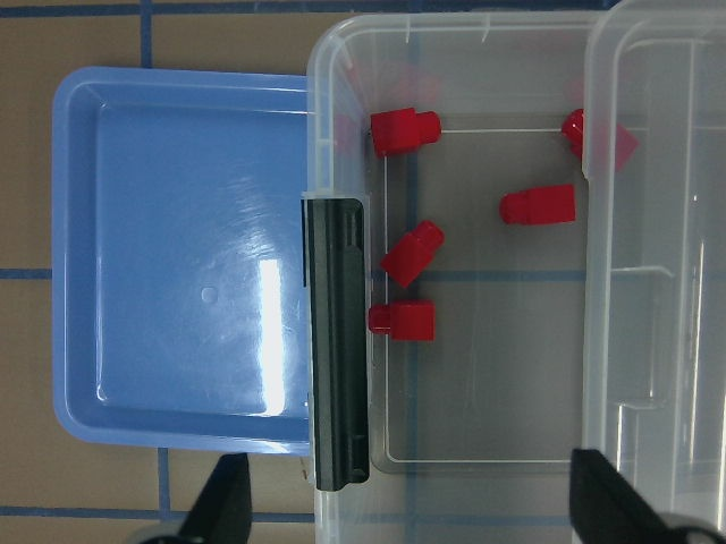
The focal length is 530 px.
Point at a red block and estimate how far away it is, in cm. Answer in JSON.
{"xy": [406, 320], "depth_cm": 44.4}
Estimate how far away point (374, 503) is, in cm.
49.6
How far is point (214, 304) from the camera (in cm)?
48.6
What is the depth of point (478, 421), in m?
0.487
